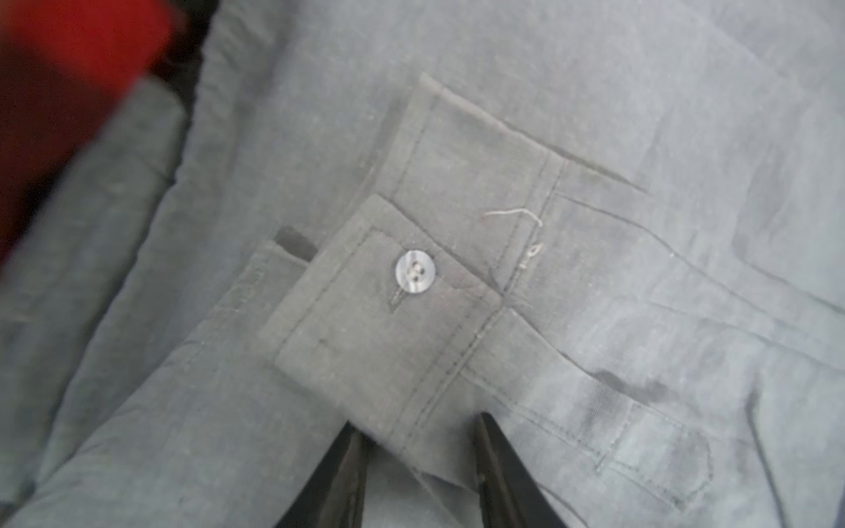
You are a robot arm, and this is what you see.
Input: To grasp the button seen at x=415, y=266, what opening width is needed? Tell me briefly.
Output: Width-wise, the button seen at x=415, y=266 comes in at 1.3 centimetres.
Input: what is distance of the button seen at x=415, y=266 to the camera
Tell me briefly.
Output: The button seen at x=415, y=266 appears at a camera distance of 9.7 centimetres.
